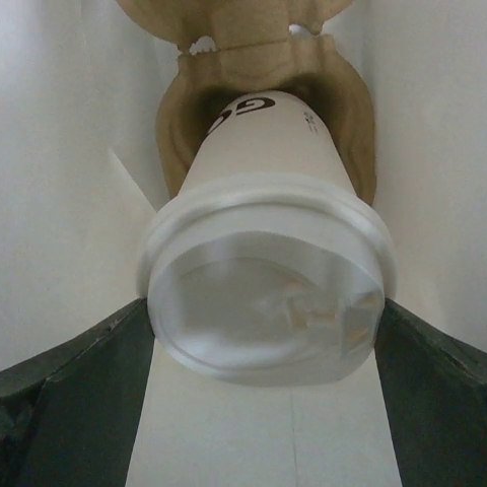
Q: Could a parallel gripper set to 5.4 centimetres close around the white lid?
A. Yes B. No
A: B.
